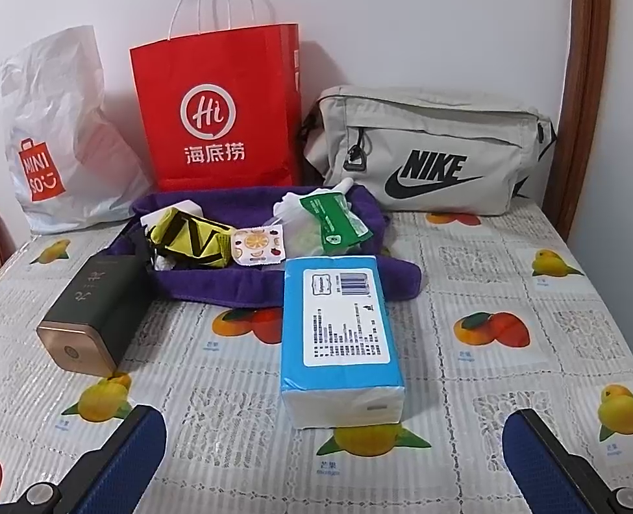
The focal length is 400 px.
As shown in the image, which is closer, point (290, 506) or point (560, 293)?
point (290, 506)

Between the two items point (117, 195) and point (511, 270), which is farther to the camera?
point (117, 195)

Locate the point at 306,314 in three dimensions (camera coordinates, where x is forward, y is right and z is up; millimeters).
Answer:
(326, -9, -47)

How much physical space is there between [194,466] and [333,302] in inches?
7.01

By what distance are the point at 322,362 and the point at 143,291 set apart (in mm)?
236

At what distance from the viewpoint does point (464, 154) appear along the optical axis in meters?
0.534

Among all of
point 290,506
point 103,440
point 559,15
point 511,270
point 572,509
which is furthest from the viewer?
point 559,15

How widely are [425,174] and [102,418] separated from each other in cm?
49.9

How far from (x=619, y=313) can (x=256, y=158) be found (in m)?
0.635

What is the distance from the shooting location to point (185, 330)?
1.313 ft

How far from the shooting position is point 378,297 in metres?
0.341

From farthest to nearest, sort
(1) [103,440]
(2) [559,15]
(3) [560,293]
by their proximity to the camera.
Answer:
(2) [559,15] → (3) [560,293] → (1) [103,440]

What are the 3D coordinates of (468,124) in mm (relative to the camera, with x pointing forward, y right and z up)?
(535, 219, 198)

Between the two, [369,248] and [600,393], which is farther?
[369,248]

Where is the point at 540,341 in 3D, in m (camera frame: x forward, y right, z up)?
(0.361, 0.232, -0.083)

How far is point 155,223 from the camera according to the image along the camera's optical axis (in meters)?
0.509

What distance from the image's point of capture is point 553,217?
701 mm

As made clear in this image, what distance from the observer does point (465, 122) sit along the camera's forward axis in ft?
1.755

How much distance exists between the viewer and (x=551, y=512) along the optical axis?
0.215 feet

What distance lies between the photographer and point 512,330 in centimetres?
37.8

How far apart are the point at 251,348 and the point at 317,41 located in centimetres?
49.8

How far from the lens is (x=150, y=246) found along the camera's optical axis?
18.15 inches

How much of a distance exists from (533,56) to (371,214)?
44.1cm
